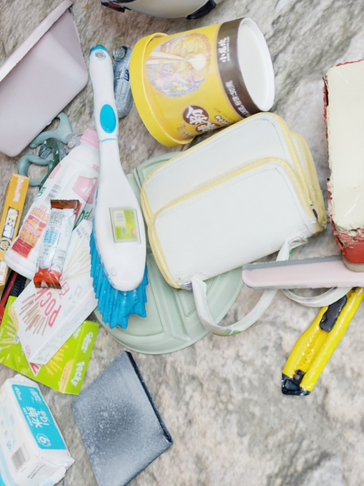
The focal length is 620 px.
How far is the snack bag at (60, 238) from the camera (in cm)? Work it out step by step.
Opposite edges: (67, 200), (46, 287)
Physical size across the view ≈ 10.2 cm
Apparent size = √((67 - 46)² + (287 - 200)²) = 89 px
Distance from the camera = focal length · physical size / apparent size = 620 · 10.2 / 89 = 71.1 cm
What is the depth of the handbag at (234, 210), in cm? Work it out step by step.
Opposite edges: (159, 271), (318, 182)
Physical size across the view ≈ 16.6 cm
Apparent size = √((318 - 159)² + (271 - 182)²) = 182 px
Distance from the camera = focal length · physical size / apparent size = 620 · 16.6 / 182 = 56.5 cm
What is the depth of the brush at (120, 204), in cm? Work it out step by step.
Opposite edges: (106, 48), (110, 328)
Physical size across the view ≈ 29.5 cm
Apparent size = √((110 - 106)² + (328 - 48)²) = 280 px
Distance from the camera = focal length · physical size / apparent size = 620 · 29.5 / 280 = 65.3 cm
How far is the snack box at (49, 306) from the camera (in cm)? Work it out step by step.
Opposite edges: (90, 220), (30, 362)
Physical size across the view ≈ 17.7 cm
Apparent size = √((90 - 30)² + (362 - 220)²) = 154 px
Distance from the camera = focal length · physical size / apparent size = 620 · 17.7 / 154 = 71.3 cm
